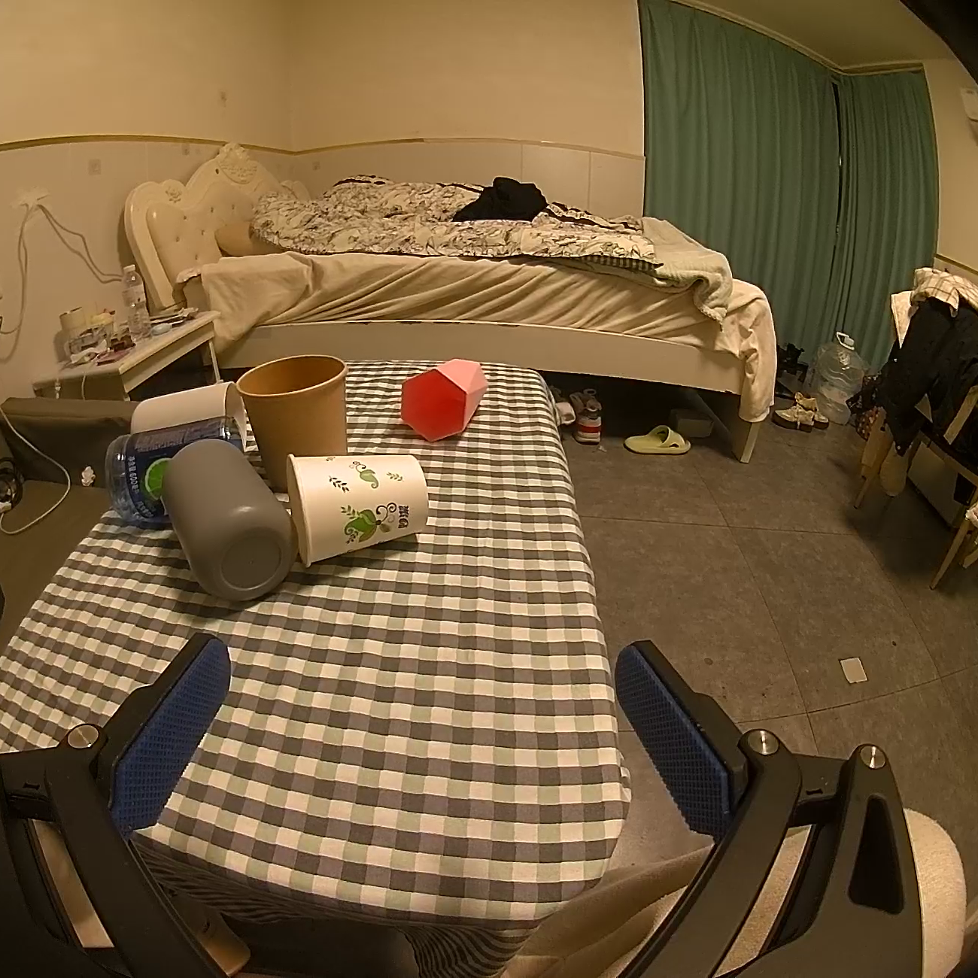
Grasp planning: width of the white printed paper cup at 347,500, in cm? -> about 5.6 cm
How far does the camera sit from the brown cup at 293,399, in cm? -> about 31.2 cm
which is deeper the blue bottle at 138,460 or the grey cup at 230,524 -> the blue bottle
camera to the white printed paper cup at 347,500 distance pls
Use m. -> about 0.267 m
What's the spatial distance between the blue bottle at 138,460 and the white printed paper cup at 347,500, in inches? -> about 6.8 in
